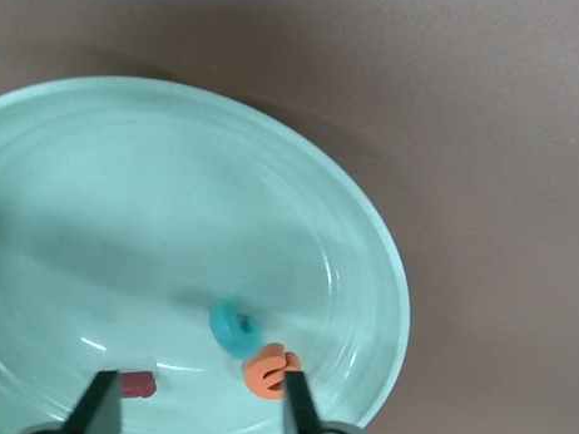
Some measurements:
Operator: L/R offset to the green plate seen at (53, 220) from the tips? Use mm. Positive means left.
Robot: 59
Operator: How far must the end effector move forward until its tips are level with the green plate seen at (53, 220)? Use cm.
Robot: 2.9
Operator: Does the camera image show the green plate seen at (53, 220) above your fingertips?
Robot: yes
